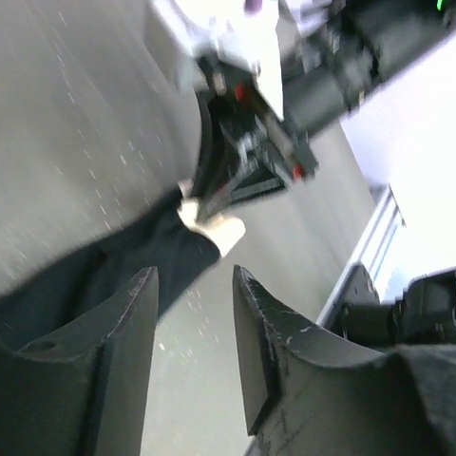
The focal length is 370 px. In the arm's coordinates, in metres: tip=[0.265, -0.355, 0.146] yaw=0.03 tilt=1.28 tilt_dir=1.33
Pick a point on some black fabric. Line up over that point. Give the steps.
Black fabric: at (92, 273)
Spot straight below the gripper: (72, 300)
Offset right in the picture ≈ 0.013 m
Offset up in the picture ≈ 0.020 m
Picture right, in the arm's axes = (cos(yaw), sin(yaw)) = (cos(0.03), sin(0.03)) = (1.000, 0.030)
Picture up, in the arm's axes = (-sin(yaw), cos(yaw)) = (-0.030, 1.000)
Move = offset right · picture right + offset up · picture up = 0.013 · (1.000, 0.030) + 0.020 · (-0.030, 1.000) = (0.012, 0.020) m
New position = tip + move = (0.265, -0.355) + (0.012, 0.020) = (0.277, -0.335) m
Distance to move = √(0.012² + 0.020²) = 0.023 m
Lined up before the move (within 0.02 m)? 0.023 ≥ 0.02, so no
